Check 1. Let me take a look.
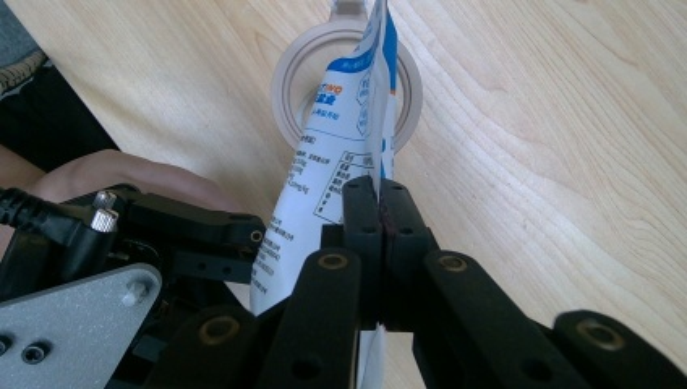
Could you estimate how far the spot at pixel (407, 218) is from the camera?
0.09 m
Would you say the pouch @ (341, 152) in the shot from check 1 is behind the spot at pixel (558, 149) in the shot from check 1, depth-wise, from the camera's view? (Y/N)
N
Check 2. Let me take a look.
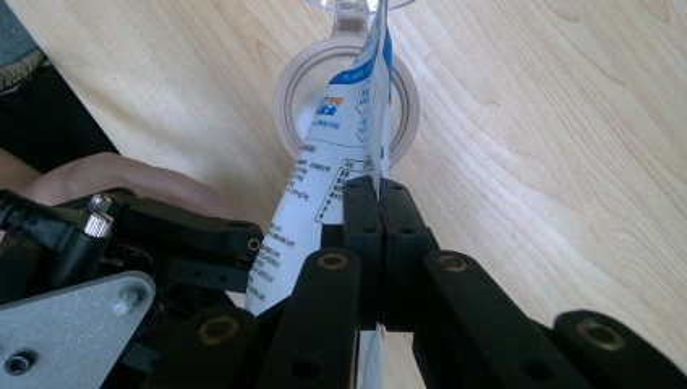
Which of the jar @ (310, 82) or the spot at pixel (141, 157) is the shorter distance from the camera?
The jar @ (310, 82)
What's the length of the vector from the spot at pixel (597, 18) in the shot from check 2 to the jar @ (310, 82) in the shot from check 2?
0.26 m
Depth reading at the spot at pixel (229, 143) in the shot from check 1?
0.27 m
